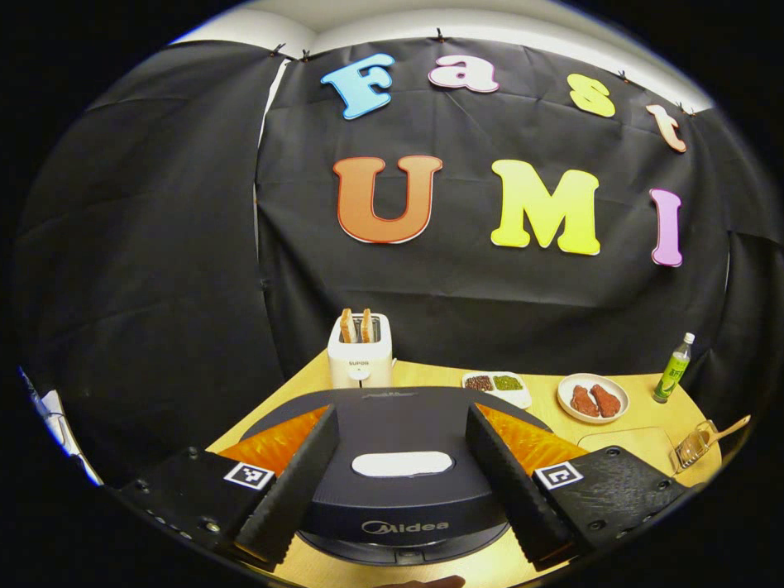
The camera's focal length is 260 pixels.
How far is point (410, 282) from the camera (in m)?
0.703
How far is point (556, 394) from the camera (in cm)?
51.3
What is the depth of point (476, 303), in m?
0.692
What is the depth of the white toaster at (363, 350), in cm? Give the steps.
True size ≈ 11.6 cm
Opposite edges: (327, 352), (391, 349)
Apparent size = √((391 - 327)² + (352 - 349)²) = 64 px
Depth = focal length · true size / apparent size = 260 · 11.6 / 64 = 47.1 cm
